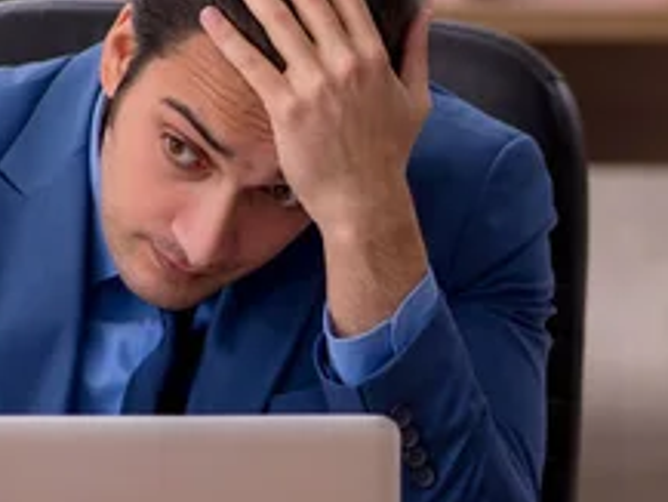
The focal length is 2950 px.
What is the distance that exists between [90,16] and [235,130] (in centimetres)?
43

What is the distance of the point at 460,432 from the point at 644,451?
257cm

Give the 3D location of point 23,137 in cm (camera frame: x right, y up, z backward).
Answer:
(-20, 7, -191)

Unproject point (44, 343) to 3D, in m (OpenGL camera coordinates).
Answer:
(-0.18, -0.06, -1.88)

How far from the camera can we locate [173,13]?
5.74 feet

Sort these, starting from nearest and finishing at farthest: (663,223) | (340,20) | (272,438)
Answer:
(272,438) < (340,20) < (663,223)

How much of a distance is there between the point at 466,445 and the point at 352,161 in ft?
0.60

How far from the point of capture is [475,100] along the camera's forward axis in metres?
2.07

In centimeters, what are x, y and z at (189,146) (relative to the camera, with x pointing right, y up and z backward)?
(-9, 6, -175)

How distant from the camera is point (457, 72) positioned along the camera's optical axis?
2085mm

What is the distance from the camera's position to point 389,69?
1.71 metres

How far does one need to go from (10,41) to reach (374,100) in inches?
19.5

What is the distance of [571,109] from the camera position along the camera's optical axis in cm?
208

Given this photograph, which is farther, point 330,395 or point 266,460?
point 330,395

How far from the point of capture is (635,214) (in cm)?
584

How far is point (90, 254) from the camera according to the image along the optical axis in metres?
1.89

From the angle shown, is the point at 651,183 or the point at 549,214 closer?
the point at 549,214

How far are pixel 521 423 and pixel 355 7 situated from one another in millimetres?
309

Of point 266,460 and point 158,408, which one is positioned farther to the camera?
point 158,408

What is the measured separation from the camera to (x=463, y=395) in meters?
1.73

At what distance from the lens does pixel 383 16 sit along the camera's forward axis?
1749 millimetres

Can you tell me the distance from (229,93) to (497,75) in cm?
40

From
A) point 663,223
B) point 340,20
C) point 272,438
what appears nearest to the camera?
point 272,438
